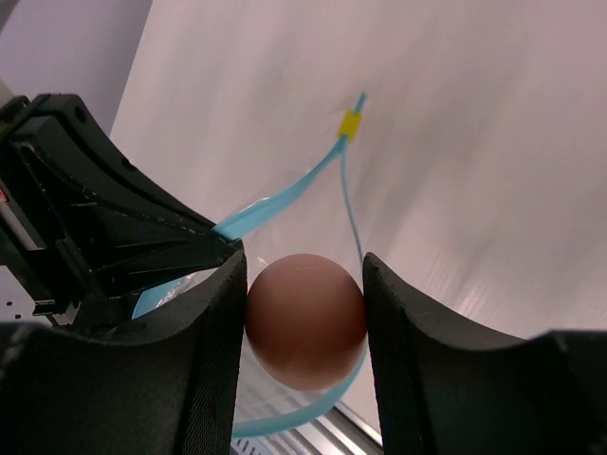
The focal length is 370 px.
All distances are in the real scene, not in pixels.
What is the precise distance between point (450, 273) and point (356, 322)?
248 millimetres

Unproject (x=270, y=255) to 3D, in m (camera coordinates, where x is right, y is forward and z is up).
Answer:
(-0.046, 0.462, -0.032)

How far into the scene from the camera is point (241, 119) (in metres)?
0.493

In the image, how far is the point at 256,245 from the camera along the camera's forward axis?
475 millimetres

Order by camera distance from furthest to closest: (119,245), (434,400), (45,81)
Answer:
(45,81) > (119,245) > (434,400)

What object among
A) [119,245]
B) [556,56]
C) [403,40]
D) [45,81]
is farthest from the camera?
[45,81]

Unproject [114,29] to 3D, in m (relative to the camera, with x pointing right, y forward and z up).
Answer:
(-0.345, 0.653, 0.356)

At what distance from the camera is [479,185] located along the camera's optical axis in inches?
13.34

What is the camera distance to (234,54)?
0.506 m

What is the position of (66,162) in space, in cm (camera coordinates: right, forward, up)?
(-11.3, 17.3, 3.2)

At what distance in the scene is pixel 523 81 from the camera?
1.061ft

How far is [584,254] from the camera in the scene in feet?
0.974

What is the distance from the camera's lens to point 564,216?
0.305 meters

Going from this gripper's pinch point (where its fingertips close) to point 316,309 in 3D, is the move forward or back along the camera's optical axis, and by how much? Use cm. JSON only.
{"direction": "back", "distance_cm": 2.4}

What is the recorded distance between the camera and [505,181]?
328 mm

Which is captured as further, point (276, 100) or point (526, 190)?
point (276, 100)

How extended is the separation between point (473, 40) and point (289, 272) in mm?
330

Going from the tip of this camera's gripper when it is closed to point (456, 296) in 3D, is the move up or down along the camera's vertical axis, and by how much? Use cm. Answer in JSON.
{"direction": "down", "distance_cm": 4.6}

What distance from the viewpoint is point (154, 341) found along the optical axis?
2.75 inches

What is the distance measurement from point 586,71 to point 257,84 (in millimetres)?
350

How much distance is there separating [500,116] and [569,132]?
0.183 ft

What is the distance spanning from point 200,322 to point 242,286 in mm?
53

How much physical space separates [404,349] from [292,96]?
0.405m

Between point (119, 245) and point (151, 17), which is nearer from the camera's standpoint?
point (119, 245)

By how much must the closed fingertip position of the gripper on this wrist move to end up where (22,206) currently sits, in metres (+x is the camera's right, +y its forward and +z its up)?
(-0.128, 0.016, 0.027)

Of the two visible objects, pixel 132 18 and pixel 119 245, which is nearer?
pixel 119 245

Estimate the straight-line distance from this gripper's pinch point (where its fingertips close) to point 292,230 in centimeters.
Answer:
29.7
